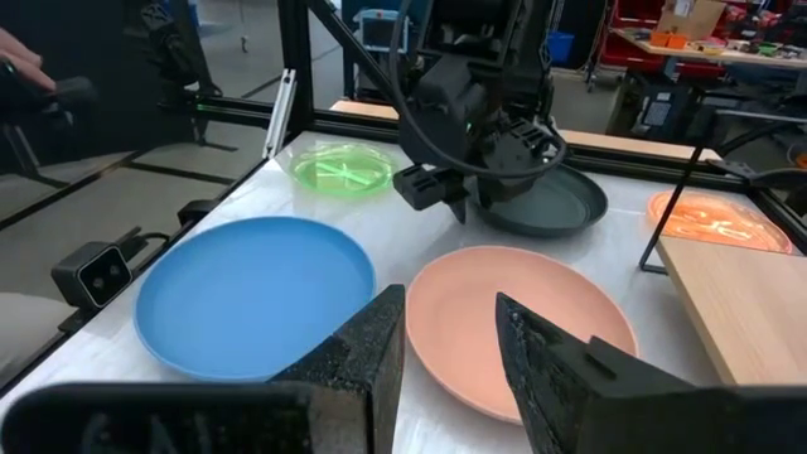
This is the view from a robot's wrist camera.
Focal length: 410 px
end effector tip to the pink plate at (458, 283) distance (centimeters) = 28.4
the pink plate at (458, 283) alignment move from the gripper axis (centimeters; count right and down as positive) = (4.0, 12.9)
